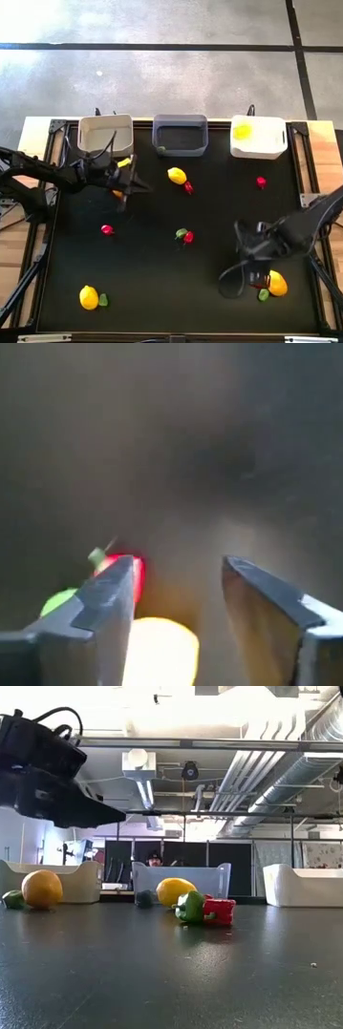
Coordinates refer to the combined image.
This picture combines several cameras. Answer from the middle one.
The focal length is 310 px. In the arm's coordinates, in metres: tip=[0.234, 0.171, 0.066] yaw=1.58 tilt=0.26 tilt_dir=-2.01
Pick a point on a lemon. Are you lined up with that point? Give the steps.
Lemon: pixel (158, 650)
Going straight down, the gripper lands at: (202, 518)
Error right in the image: about -0.016 m
Error up in the image: about -0.062 m
Image right, in the arm's axes = (cos(yaw), sin(yaw)) = (cos(1.58), sin(1.58)) = (-0.009, 1.000)
Image up, in the arm's axes = (-sin(yaw), cos(yaw)) = (-1.000, -0.009)
Move = error right * image right + error up * image up = -0.016 * (-0.009, 1.000) + (-0.062) * (-1.000, -0.009) = (0.062, -0.015) m
Target = tip + move = (0.234, 0.171) + (0.062, -0.015) = (0.296, 0.156) m
Length of the move = sqrt(0.062^2 + (-0.015)^2) = 0.064 m
Lined up (within 0.02 m)? 0.064 >= 0.02, so no
